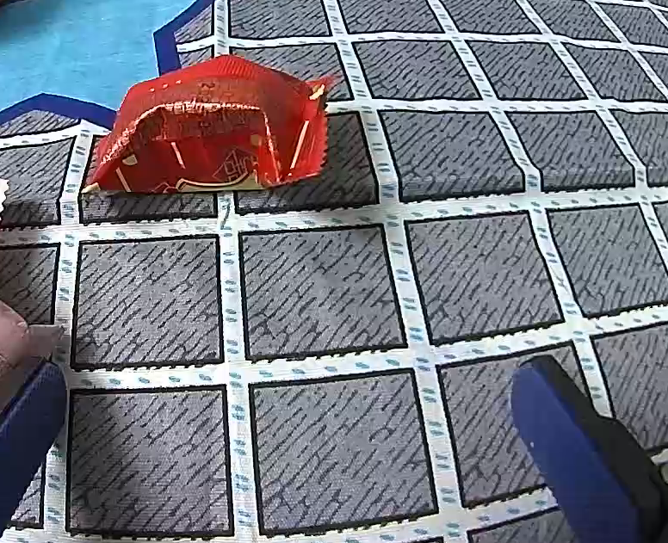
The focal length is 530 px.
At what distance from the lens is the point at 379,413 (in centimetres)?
11.1

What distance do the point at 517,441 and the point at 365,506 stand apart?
3.6cm

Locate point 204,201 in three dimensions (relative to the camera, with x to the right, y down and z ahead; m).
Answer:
(-0.033, -0.018, 0.133)

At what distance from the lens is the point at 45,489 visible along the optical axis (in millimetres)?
95

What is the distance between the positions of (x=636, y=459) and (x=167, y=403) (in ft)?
0.301

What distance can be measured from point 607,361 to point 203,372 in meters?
0.097

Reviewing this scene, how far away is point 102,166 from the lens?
11.6 centimetres

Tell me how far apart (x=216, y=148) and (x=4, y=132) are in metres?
0.084

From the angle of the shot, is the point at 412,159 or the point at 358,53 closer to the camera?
the point at 412,159

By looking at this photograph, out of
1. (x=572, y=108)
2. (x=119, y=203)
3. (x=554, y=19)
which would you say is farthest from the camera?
(x=554, y=19)

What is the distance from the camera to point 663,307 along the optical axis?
0.128m

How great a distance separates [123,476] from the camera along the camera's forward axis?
99 mm

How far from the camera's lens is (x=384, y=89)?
160 mm

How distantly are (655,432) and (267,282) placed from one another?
0.105 meters

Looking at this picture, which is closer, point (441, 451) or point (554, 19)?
point (441, 451)

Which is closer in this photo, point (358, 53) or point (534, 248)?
point (534, 248)

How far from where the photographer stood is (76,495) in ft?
0.314

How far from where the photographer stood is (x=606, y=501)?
7.0 cm

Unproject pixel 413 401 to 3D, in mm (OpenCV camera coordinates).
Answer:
(17, 28, 113)

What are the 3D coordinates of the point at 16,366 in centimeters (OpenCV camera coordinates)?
(-6.2, 2.0, 9.0)

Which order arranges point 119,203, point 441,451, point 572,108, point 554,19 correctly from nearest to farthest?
point 441,451 < point 119,203 < point 572,108 < point 554,19

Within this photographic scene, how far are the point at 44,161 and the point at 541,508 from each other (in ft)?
0.525

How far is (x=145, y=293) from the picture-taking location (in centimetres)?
12.1
